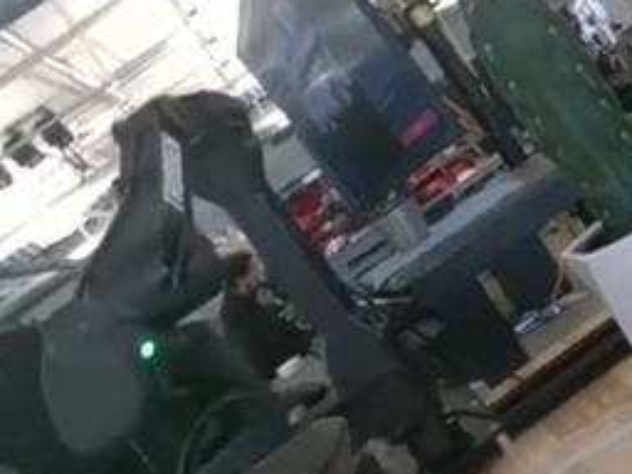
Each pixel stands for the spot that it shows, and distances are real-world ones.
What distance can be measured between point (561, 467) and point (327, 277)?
290 mm

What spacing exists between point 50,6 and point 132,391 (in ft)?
16.389

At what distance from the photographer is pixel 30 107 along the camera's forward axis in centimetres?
517.6

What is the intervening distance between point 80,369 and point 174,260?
0.091 metres

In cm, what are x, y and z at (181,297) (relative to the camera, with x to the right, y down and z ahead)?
(-7.5, 3.6, 47.2)

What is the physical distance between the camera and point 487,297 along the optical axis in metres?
1.177

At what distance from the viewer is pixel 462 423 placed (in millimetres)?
786

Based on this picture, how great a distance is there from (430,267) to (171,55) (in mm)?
4275

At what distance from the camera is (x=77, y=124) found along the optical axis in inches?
204.42

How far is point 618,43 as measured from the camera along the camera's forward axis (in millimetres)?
4977

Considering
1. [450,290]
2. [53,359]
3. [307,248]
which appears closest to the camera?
[53,359]

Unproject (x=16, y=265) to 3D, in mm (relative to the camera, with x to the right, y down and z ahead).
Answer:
(-1783, 189, 5138)

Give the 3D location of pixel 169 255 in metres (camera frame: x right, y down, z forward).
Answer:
(-0.085, 0.012, 0.493)

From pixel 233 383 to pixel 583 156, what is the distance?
30.3 cm

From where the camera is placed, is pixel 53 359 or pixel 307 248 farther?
pixel 307 248

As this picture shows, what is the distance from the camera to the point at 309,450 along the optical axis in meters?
0.093

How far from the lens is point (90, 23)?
16.863ft

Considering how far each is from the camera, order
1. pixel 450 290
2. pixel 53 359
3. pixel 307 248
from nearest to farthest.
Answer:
pixel 53 359, pixel 307 248, pixel 450 290

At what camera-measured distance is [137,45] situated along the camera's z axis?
516.9 cm

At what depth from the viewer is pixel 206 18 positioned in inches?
203.08

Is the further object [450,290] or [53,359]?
[450,290]

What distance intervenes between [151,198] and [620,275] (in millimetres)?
330
